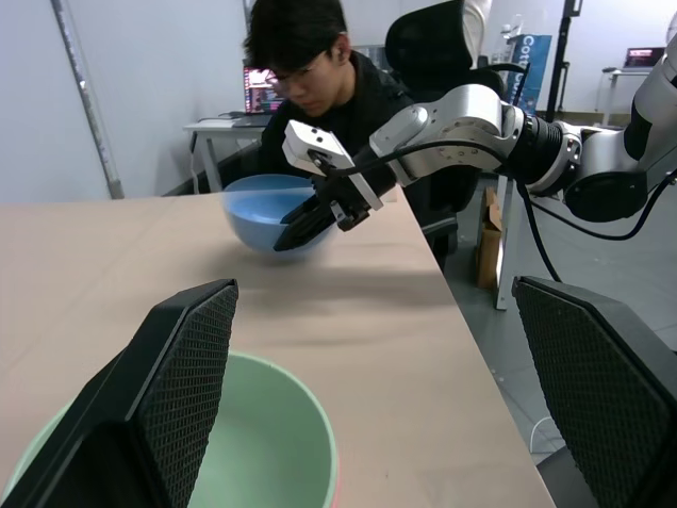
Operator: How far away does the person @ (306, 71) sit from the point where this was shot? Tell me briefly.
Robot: Somewhere near 81.4cm.
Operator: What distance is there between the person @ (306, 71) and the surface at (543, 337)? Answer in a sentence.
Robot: It's about 82.3cm.
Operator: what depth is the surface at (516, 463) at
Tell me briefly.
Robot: Around 25.6cm.
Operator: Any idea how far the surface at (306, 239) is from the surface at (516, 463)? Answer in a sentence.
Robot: I'd say 27.7cm.
